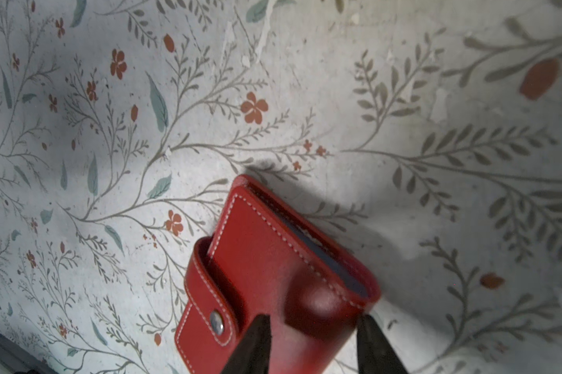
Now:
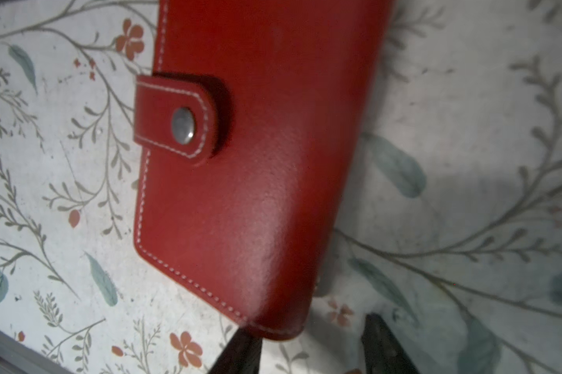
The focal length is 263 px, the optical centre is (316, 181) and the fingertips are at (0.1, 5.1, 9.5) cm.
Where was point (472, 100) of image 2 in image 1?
[400, 266]
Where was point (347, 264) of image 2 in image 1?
out of view
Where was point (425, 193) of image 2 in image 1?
[385, 337]
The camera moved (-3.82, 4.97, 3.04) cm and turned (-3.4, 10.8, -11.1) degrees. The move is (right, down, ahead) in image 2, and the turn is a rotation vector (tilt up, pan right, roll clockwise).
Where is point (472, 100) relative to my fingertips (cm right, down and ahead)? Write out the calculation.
In image 1: (400, 266)
Lens distortion: small, but non-square pixels can throw off triangulation
Depth by eye ≈ 7.6 cm
Right of the camera = (x − centre x) × depth ÷ focal length = (472 − 316) × 7.6 ÷ 263 = 4.5 cm
Down from the camera = (y − centre y) × depth ÷ focal length = (100 − 181) × 7.6 ÷ 263 = -2.3 cm
Offset = (right, down, depth) − fingertips = (4.5, -2.3, 7.6) − (0.1, 5.1, 9.5) = (4.4, -7.4, -1.9) cm
Between the fingers? no
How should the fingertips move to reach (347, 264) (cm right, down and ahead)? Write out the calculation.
In image 1: out of view, so can't triangulate
Depth by eye ≈ 9.4 cm
Right of the camera ≈ 1.1 cm
Down from the camera ≈ 2.8 cm
Offset = (right, down, depth) − fingertips = (1.1, 2.8, 9.4) − (0.1, 5.1, 9.5) = (1.0, -2.3, -0.1) cm
Between the fingers? no
